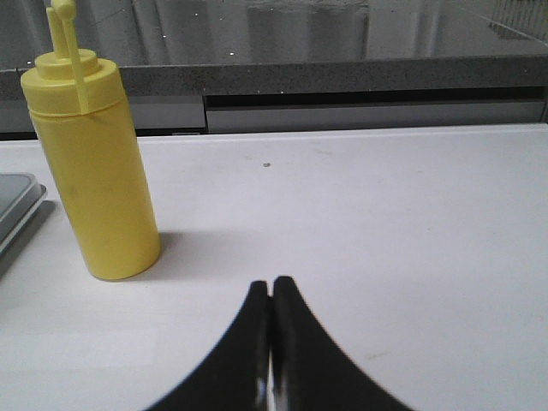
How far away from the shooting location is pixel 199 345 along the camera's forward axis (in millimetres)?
290

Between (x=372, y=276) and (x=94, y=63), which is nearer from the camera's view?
(x=94, y=63)

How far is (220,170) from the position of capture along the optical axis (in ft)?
1.622

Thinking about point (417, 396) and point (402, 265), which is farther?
point (402, 265)

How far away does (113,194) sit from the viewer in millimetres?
304

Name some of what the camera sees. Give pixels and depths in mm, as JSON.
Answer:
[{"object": "bottle", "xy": [94, 171], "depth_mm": 289}]

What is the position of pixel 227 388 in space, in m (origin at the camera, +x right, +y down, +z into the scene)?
(-0.007, 0.030, 0.066)

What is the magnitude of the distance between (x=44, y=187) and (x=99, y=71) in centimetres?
20.9

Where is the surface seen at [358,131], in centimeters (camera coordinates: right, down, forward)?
(11.8, -8.7, 57.2)

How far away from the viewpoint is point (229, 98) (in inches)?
22.82

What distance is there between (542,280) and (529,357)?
82 millimetres

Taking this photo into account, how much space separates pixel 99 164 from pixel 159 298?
112mm

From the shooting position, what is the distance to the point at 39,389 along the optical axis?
10.43 inches

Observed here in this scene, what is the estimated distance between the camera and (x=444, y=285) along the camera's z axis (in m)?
0.328

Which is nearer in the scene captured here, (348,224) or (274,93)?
(348,224)

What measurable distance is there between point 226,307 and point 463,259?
199 millimetres

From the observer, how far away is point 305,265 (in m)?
0.354

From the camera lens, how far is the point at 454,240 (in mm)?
374
